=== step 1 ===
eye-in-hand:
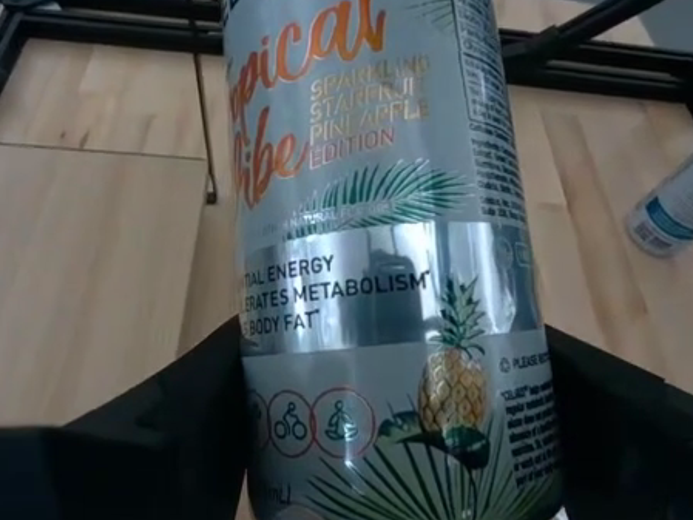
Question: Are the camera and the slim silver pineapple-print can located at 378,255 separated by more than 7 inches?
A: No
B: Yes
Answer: A

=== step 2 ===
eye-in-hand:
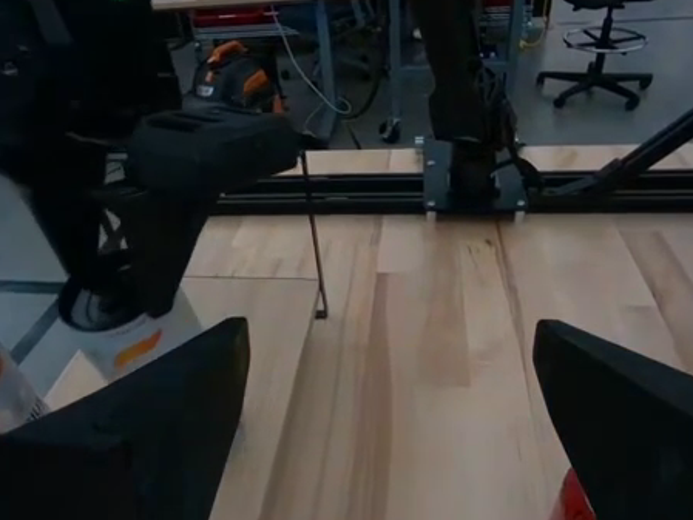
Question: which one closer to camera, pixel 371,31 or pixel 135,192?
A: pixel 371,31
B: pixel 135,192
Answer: B

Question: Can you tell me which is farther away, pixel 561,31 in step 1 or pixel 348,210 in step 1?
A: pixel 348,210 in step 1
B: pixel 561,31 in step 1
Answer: B

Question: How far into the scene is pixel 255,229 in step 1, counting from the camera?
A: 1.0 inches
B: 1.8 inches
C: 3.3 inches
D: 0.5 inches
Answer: C

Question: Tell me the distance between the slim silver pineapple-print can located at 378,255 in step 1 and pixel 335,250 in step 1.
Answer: 0.3 inches

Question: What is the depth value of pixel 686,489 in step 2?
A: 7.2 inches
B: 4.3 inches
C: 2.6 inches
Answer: C

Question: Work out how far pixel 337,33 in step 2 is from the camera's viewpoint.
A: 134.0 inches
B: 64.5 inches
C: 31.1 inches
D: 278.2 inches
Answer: A

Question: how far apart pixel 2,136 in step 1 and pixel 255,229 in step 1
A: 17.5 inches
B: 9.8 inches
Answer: A

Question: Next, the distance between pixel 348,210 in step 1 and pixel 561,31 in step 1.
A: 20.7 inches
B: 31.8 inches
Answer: A

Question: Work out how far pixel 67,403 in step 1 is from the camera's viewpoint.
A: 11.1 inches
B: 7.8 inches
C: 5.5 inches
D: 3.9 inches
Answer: A

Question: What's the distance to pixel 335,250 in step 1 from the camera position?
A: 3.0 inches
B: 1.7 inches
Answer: A

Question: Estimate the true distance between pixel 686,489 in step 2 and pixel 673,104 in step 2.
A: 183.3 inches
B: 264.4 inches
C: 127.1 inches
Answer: C

